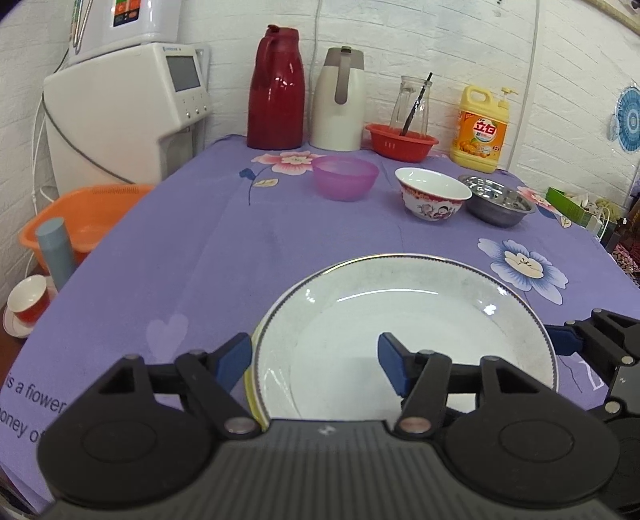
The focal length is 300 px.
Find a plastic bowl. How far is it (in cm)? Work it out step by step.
Position in the image: (341, 177)
Opposite edges: (312, 175), (374, 181)
Size in the image = √((374 − 312)² + (181 − 175)²) = 62 px
Physical size ≈ 8.6 cm
Distance from the camera = focal length × physical size / size in the image = 300 × 8.6 / 62 = 41.6 cm
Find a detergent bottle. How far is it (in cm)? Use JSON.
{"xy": [476, 149], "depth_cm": 69.0}
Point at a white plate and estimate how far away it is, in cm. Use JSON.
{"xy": [316, 367], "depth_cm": 15.9}
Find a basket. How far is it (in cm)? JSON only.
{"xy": [90, 212], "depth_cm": 57.0}
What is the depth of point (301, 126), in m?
0.65
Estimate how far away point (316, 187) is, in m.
0.45
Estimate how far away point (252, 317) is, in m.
0.22
